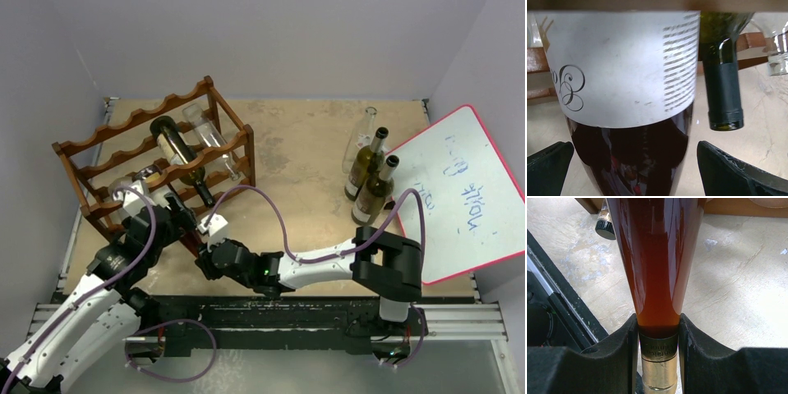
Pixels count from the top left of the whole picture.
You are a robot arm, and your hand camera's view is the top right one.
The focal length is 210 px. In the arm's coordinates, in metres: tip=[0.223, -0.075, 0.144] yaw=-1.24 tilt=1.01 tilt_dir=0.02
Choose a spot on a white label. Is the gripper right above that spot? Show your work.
White label: pixel (629, 79)
Where the gripper would land: (632, 146)
Offset right in the image ≈ -0.025 m
Offset up in the image ≈ 0.033 m
Image right, in the arm's axes = (cos(yaw), sin(yaw)) = (cos(-1.24), sin(-1.24)) = (0.325, -0.946)
Image up, in the arm's axes = (-sin(yaw), cos(yaw)) = (0.946, 0.325)
Move = offset right × image right + offset up × image up = -0.025 × (0.325, -0.946) + 0.033 × (0.946, 0.325) = (0.023, 0.034) m
Goal = tip + move = (0.223, -0.075) + (0.023, 0.034) = (0.246, -0.041) m
Length of the move = √(0.023² + 0.034²) = 0.041 m
Lined up (within 0.02 m)? 0.041 ≥ 0.02, so no
